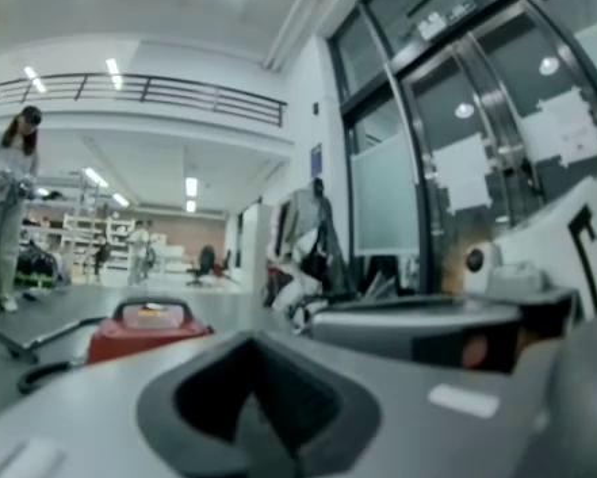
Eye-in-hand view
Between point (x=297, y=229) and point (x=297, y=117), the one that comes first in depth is point (x=297, y=229).
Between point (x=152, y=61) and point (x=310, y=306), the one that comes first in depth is point (x=310, y=306).
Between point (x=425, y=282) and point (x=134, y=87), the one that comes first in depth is point (x=425, y=282).
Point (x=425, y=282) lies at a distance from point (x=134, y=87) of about 4.60m.
